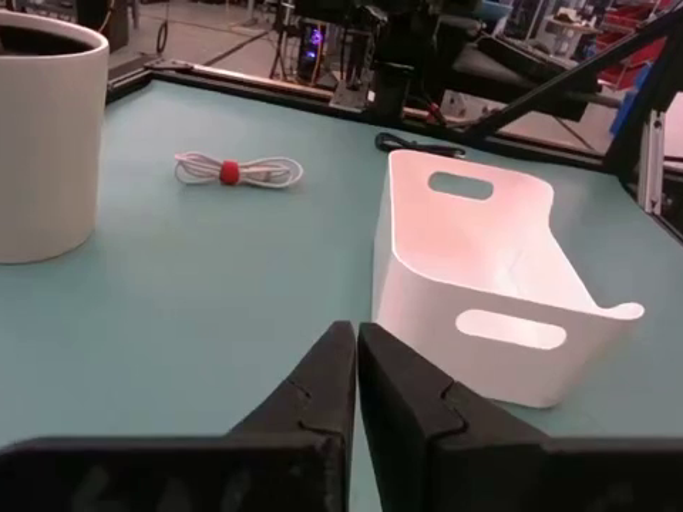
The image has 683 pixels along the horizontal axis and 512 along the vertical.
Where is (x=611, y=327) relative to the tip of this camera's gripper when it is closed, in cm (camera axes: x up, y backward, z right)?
(-1.6, -13.1, 13.3)

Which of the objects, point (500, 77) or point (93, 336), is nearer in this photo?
point (93, 336)

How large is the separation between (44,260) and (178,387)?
5.48 inches

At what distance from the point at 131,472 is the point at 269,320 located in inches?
9.56

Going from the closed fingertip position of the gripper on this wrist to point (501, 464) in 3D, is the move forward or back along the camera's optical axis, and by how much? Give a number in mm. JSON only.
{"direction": "back", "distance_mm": 66}

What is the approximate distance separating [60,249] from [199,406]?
0.16 m

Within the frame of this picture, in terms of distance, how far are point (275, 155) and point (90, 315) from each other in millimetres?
256

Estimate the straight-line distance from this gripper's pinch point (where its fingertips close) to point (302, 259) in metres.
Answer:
0.22

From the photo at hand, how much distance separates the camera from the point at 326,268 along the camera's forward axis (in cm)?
32.4

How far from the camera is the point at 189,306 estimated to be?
0.27 m

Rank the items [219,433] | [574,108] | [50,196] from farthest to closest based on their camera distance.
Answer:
[574,108] > [50,196] > [219,433]

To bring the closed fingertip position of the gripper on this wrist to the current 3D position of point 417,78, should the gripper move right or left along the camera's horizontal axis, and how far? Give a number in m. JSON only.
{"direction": "right", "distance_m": 0.112}

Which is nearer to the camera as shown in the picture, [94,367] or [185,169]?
[94,367]

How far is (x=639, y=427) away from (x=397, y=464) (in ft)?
0.84

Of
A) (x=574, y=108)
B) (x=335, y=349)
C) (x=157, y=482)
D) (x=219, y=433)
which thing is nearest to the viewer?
(x=157, y=482)

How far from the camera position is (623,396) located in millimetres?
285

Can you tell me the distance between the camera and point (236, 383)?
0.772 feet

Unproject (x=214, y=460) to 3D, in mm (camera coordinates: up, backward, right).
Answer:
(-15, -34, -10)

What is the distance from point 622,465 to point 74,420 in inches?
8.95

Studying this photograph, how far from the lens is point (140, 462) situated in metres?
0.03

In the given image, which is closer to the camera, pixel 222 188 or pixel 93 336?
pixel 93 336

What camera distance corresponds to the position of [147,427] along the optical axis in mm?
207

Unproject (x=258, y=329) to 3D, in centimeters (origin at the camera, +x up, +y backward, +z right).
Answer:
(-4.3, -26.7, -4.9)

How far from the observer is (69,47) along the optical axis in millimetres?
291

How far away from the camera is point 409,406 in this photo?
6.8cm

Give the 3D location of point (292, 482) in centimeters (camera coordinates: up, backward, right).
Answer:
(-1.7, -3.5, -0.4)

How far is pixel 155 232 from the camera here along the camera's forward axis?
1.051ft
